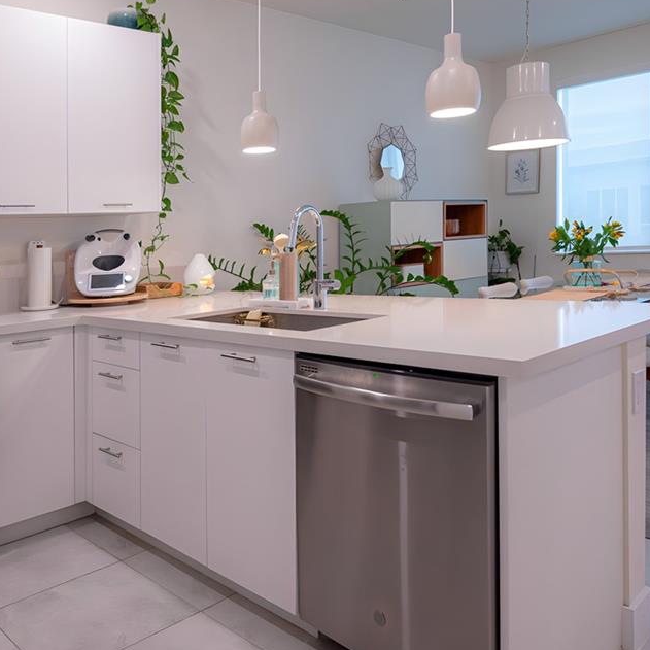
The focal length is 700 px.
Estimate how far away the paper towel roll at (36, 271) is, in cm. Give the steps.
Opposite edges: (38, 240), (38, 311)
Real size ≈ 33.6 cm
Apparent size = 311 - 240 = 71 px
Depth = focal length * real size / apparent size = 700 * 33.6 / 71 = 331.3 cm
